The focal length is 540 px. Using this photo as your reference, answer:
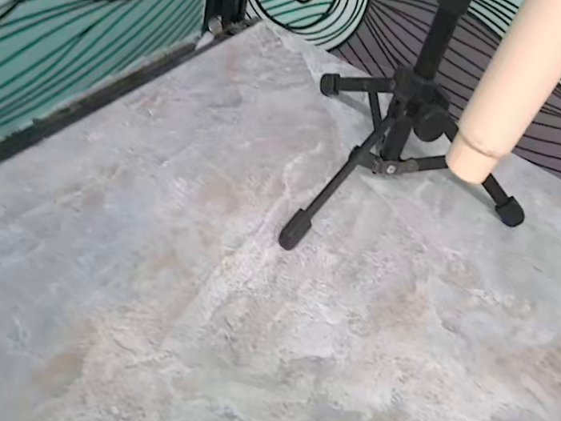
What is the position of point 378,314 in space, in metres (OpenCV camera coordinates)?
(0.055, 0.054, 0.289)

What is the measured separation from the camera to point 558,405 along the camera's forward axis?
0.879 ft

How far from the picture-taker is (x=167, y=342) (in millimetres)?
251

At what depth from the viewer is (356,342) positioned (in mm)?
271

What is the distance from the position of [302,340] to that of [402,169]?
15.1cm

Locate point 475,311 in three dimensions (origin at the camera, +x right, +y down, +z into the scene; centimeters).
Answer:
(11.8, 5.7, 30.5)

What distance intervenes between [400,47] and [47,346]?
392mm

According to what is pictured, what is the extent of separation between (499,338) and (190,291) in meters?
0.17

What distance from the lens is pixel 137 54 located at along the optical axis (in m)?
0.49

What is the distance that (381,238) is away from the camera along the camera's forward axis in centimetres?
33.3

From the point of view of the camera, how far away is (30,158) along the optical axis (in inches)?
12.46

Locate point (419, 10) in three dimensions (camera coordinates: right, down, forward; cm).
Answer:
(12.9, -16.8, 48.3)

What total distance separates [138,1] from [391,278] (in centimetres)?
30.1

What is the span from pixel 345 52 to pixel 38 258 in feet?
1.17

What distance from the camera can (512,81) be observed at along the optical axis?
0.24m

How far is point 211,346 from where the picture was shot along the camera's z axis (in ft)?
0.83

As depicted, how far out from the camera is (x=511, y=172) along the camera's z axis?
434mm

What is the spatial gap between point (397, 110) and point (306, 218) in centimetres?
8.5
